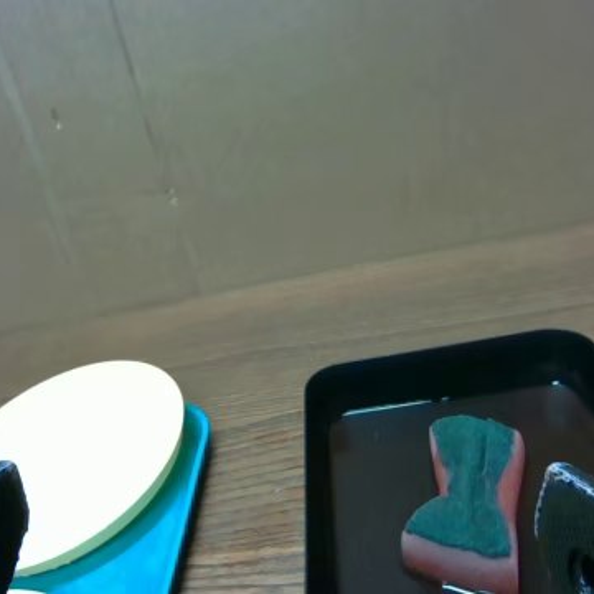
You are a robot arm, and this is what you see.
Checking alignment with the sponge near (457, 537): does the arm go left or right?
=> right
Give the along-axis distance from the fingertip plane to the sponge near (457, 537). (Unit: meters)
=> 0.108
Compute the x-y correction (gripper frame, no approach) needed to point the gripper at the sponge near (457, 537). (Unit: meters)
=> right: 0.083, down: 0.135
